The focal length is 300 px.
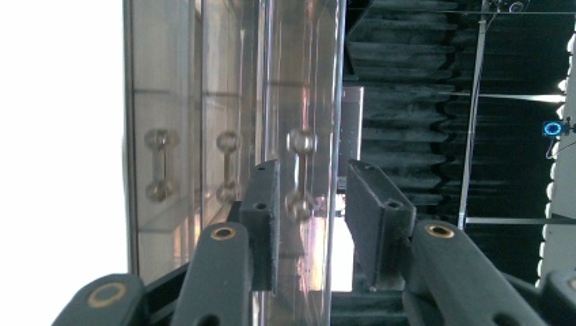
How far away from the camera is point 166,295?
0.065 m

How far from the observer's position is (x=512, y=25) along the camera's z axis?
1763 millimetres

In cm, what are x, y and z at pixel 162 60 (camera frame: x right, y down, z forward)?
(-5.6, -4.6, 13.1)

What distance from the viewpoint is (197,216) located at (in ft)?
0.484

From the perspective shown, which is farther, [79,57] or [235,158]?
[235,158]

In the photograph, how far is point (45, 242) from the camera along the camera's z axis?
100mm

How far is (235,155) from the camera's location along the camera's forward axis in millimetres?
142

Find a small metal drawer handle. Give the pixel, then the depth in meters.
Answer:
(299,171), 0.135 meters

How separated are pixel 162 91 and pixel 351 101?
1470 millimetres

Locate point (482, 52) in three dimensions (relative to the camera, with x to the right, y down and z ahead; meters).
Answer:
(1.186, -0.671, 1.778)

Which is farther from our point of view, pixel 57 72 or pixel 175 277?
pixel 57 72

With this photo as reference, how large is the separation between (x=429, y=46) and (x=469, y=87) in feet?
1.151

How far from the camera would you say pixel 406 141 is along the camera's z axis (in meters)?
1.846

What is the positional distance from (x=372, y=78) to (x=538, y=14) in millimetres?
1049

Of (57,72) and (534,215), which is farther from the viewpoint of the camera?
(534,215)

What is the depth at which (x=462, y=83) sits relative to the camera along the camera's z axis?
70.93 inches

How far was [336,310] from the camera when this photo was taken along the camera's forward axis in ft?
6.313
